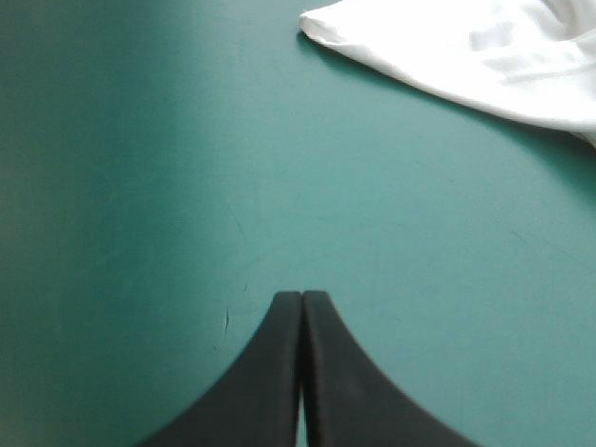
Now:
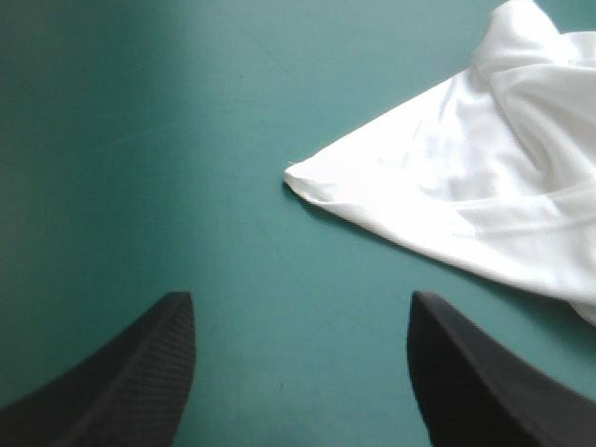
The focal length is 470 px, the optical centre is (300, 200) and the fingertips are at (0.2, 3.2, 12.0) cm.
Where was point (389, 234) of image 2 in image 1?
[403, 76]
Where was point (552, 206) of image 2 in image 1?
[575, 48]
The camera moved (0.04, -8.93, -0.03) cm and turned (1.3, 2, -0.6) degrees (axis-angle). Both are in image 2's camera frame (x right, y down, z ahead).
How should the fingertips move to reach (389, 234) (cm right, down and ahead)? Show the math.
Same point in image 1: (403, 76)
Lens distortion: small
Corrected for the turn = (403, 76) rotated by (-1.3, -2, 0.6) degrees = (387, 89)
Parallax in y = 89 - 234 = -145 px
Pixels from centre = 89 - 200 = -111 px
Depth = (focal length * move down - pixels from centre * move ahead) / parallax = (470 * (-8.93) - (-111) * (-0.03)) / (-145) = (-4197.1 - 3.33) / (-145) = -4200.43 / (-145) = 29.0 cm
Right of the camera = (x - centre x) * depth / focal length = (389 - 300) * 29.0 / 470 = 5.5 cm
Down from the camera = (y - centre y) * depth / focal length = (234 - 200) * 29.0 / 470 = 2.1 cm
From the fingertips = (right, down, depth) - fingertips = (5.5, 2.1, 29.0) - (0.2, 3.2, 12.0) = (5.3, -1.1, 17.0) cm
Between the fingers? no
